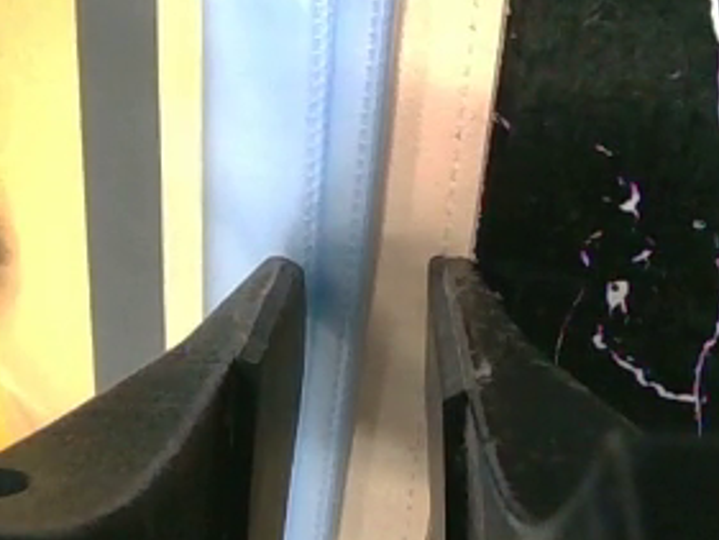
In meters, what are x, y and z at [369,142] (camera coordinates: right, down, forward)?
(0.002, -0.017, 0.146)

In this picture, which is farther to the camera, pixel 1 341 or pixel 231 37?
pixel 1 341

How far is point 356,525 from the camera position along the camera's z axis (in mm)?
177

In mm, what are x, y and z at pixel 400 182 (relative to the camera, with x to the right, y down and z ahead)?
(6, -12, 149)

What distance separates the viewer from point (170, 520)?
0.08 m

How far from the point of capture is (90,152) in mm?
160

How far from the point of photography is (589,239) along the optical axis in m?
0.14

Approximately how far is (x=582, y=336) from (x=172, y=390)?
0.07 meters

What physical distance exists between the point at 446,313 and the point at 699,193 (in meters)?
0.04

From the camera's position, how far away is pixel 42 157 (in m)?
0.16

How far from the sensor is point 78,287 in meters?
0.17

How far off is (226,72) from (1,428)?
7.7cm

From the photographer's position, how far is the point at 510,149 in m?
0.14

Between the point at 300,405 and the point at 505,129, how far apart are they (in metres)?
0.05

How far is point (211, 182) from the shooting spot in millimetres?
156

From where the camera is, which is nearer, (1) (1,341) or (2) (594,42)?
(2) (594,42)

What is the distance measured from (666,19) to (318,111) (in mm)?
46

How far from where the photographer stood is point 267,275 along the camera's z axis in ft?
0.46

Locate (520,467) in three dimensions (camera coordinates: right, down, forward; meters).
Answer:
(0.011, 0.013, 0.078)
